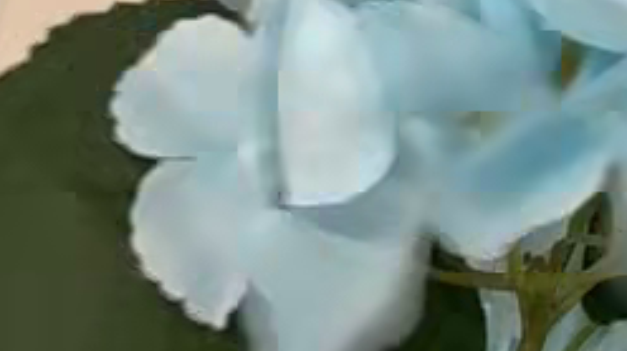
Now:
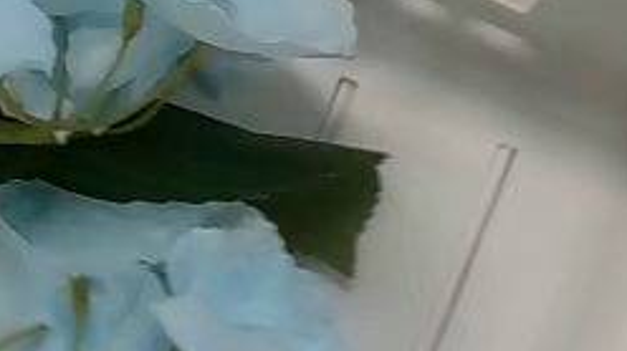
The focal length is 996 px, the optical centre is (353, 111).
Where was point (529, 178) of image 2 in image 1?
out of view
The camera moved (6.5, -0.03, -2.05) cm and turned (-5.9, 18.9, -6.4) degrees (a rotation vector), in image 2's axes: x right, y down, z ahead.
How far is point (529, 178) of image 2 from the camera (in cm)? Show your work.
Same point in image 1: out of view, so can't triangulate
Depth ≈ 27.3 cm
